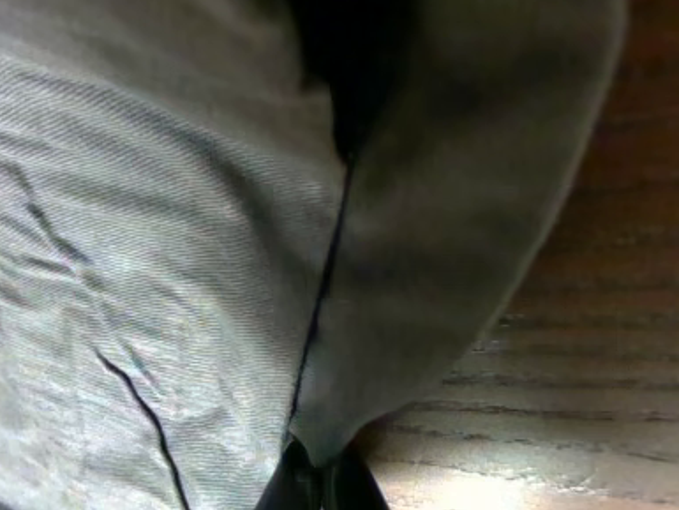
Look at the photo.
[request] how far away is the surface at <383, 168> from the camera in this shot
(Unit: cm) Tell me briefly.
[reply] About 7 cm from the camera.
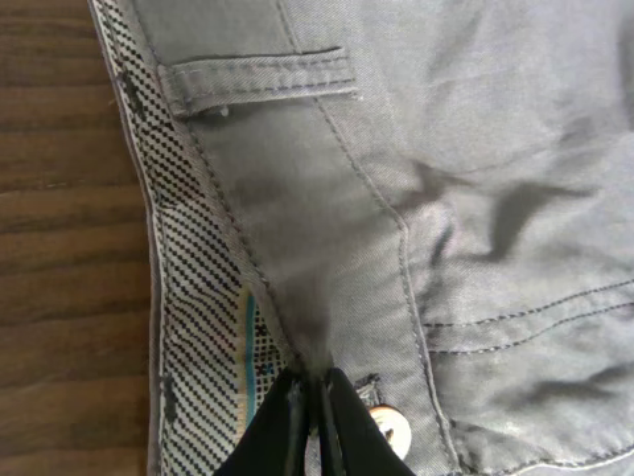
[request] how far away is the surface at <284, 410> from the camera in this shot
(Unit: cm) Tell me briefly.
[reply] About 7 cm from the camera.
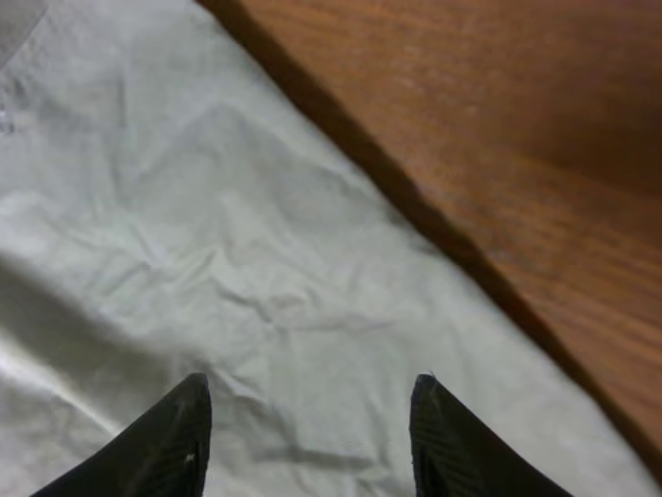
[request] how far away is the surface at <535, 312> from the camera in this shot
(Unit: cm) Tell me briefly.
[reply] About 17 cm from the camera.
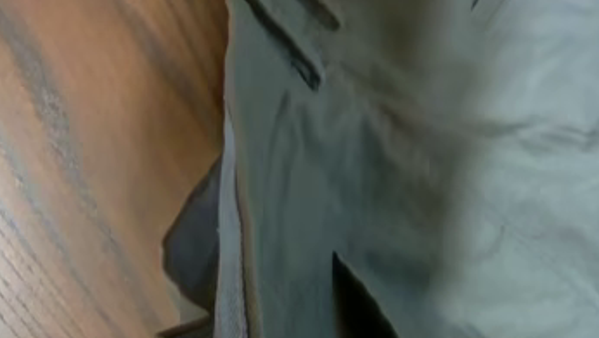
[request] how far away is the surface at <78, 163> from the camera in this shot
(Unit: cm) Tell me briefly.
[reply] About 22 cm from the camera.
